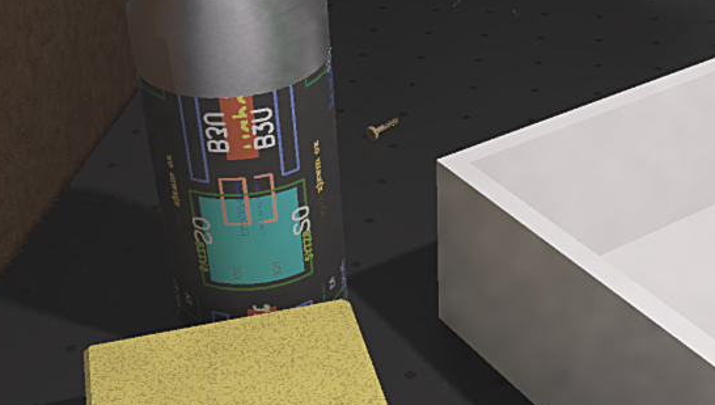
The estimated depth of pixel 538,97 from the camera is 61.9 centimetres.
The camera depth at pixel 701,72 is 47.3 centimetres.
The camera's distance to pixel 381,370 comes out to 44.0 centimetres.
From where the picture was taken, pixel 279,131 is about 39.1 centimetres away.
Ranking pixel 612,195 and pixel 517,295 by depth, the farther comes out as pixel 612,195.
Pixel 664,169 lies at roughly 48.6 centimetres from the camera.
